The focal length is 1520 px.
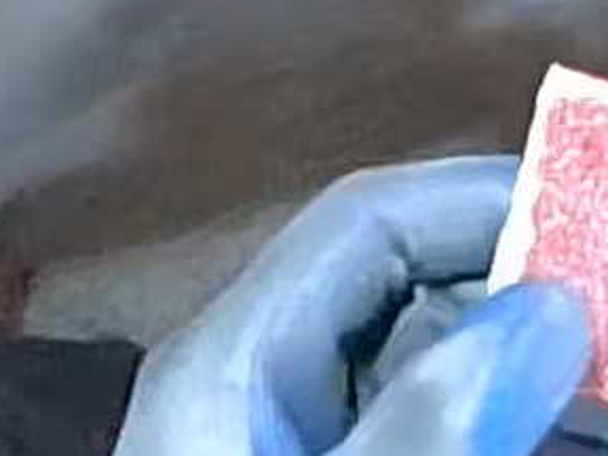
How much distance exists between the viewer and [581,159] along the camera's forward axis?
0.290m

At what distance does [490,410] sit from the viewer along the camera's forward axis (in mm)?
264

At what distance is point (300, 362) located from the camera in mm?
291

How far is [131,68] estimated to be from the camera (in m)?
0.932

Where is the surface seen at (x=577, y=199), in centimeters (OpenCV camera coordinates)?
(5.3, -0.6, 29.0)

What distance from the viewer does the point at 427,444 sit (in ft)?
0.863

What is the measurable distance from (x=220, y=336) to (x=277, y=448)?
24 mm

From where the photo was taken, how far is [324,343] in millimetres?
293

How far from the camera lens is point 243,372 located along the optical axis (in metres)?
0.290

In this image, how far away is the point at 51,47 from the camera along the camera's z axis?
94.0 centimetres

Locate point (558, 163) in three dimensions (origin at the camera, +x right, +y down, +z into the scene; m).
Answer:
(0.049, -0.012, 0.291)

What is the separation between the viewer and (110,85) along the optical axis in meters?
0.929

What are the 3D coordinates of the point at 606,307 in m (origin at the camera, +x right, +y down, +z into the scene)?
(0.058, 0.015, 0.288)
